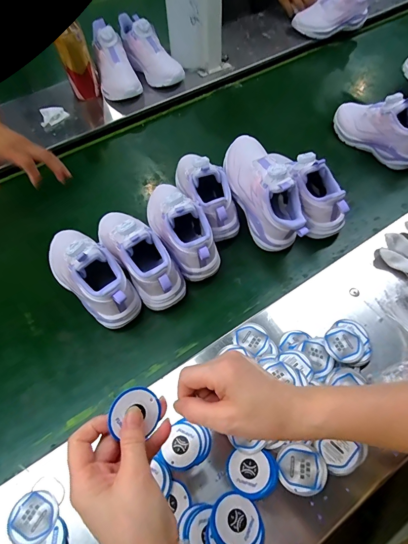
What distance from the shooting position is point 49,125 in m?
0.741

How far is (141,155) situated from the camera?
765 millimetres

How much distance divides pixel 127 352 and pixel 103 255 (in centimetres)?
14.3

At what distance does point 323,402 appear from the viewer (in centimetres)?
28.5

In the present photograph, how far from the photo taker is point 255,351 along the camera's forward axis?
442mm

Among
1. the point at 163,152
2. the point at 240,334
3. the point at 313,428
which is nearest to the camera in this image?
the point at 313,428

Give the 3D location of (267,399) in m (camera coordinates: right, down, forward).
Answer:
(0.053, 0.106, 0.276)

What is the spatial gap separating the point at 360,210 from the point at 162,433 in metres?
0.510

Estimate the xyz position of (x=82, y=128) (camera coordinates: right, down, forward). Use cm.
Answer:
(-27.6, -32.6, 75.3)

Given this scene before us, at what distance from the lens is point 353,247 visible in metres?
0.564

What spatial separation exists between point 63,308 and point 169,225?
0.212 metres

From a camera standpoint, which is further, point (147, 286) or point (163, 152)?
point (163, 152)

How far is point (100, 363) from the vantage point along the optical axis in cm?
47.1

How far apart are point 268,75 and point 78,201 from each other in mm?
613

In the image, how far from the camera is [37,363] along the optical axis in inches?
18.41

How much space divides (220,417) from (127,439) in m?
0.080

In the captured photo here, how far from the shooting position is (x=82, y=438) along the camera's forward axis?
0.276 metres

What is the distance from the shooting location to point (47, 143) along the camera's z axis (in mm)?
708

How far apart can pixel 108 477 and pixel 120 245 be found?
0.297 m

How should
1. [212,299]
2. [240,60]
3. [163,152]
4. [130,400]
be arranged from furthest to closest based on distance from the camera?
[240,60] > [163,152] > [212,299] > [130,400]

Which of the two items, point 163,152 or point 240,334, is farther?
point 163,152

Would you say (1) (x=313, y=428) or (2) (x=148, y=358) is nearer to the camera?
(1) (x=313, y=428)

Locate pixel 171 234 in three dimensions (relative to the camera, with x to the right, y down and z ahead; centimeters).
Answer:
(-5.0, -5.7, 50.3)
